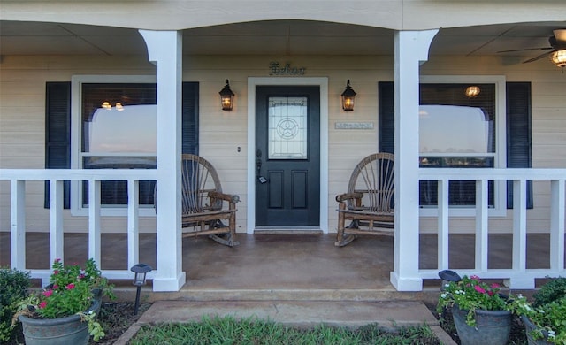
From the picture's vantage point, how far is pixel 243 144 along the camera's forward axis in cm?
421

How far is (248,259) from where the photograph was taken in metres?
3.10

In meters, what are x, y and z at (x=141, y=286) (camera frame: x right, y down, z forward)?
(-0.95, 0.76, 2.32)

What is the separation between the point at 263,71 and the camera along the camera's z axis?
4.19 metres

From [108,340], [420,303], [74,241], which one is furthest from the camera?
[74,241]

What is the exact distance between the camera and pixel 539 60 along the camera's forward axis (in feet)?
13.6

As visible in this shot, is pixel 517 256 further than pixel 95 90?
No

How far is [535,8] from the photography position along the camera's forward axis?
8.09 ft

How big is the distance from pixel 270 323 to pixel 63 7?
2583 millimetres

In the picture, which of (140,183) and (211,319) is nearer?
(211,319)

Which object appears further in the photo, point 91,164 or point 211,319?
point 91,164

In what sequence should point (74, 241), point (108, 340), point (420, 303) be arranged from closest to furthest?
1. point (108, 340)
2. point (420, 303)
3. point (74, 241)

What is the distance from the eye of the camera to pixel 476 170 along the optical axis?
244 cm

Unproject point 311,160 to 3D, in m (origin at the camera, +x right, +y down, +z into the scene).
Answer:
(0.35, -0.15, 4.27)

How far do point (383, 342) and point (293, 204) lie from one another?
2482mm

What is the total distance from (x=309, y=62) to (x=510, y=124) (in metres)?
2.52

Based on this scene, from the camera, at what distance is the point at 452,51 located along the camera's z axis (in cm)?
397

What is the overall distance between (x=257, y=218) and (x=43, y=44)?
304cm

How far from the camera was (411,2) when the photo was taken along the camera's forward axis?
247 cm

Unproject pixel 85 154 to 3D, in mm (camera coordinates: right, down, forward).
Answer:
(-2399, -220, 4230)

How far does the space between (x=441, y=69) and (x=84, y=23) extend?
3748mm

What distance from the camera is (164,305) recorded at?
2.34 m

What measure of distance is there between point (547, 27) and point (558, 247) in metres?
2.03
